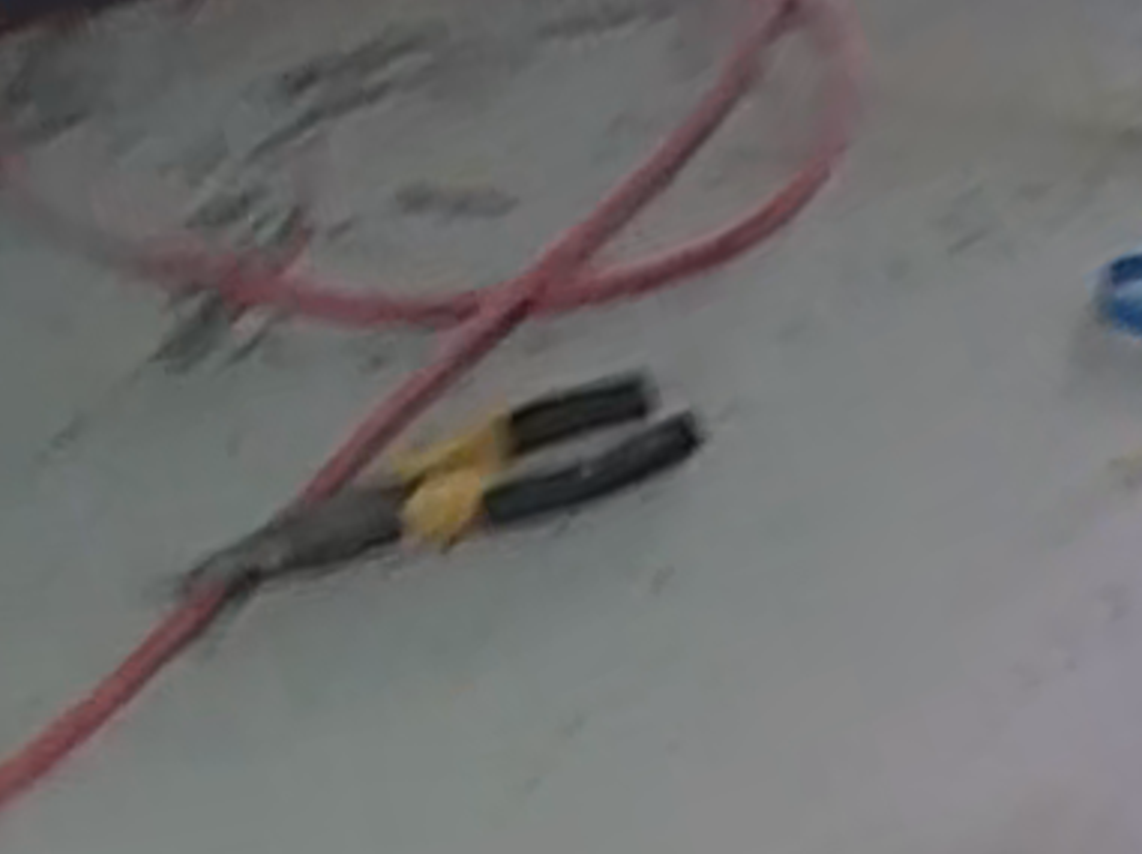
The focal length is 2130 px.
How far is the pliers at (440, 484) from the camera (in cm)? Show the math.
Edge pixels: (179, 591), (654, 386)
Real span parallel to the image plane: about 18.0 cm
Span in pixels = sqrt((654 - 179)^2 + (591 - 386)^2) = 517 px
Depth = focal length * real span / span in pixels = 2130 * 18.0 / 517 = 74.2 cm
